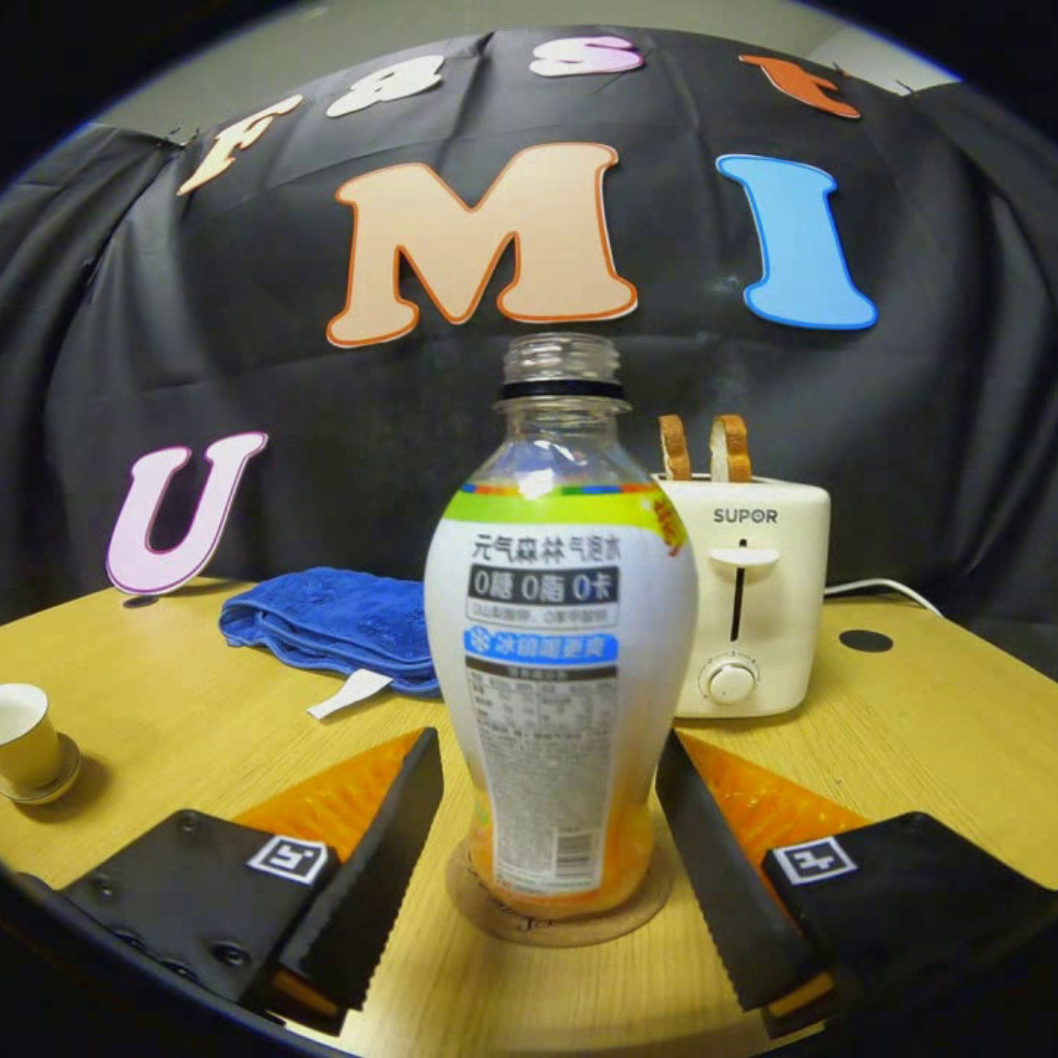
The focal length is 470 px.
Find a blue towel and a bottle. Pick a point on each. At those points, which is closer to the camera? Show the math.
Blue towel: at (340, 619), depth ≈ 39.6 cm
Bottle: at (562, 567), depth ≈ 8.5 cm
Comparison: 8.5 < 39.6
Closer to the camera: bottle
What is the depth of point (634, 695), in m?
0.090
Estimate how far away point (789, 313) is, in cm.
42.7
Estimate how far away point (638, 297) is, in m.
0.463
